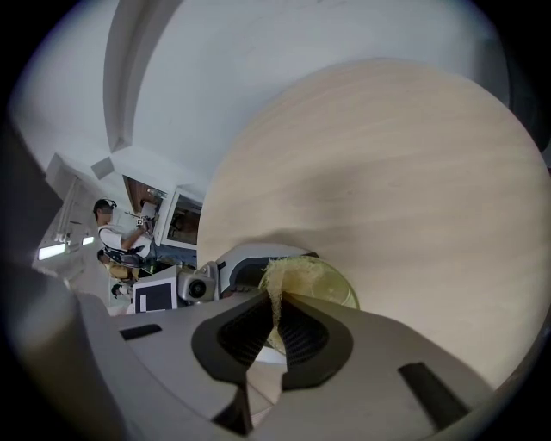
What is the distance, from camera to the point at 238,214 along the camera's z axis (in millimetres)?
313

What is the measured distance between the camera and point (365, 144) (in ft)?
0.59

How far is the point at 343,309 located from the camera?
0.06 metres

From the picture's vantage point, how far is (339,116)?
22.3cm

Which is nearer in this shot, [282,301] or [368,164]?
[282,301]

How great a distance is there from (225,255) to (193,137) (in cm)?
93.4

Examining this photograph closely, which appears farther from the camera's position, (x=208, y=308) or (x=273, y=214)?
(x=273, y=214)

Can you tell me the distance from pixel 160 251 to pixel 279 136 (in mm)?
1506

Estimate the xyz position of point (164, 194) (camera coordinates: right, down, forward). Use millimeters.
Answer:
(-1256, -318, 1181)

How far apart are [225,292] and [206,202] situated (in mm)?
429

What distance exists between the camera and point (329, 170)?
0.21m

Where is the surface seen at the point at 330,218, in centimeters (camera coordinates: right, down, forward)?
(8.0, -0.6, 18.5)

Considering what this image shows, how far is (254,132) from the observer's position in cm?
41.2

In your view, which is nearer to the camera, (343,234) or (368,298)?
(368,298)

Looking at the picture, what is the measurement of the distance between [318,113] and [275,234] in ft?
1.04

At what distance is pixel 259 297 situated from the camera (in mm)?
91

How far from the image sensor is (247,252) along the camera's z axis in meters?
0.14
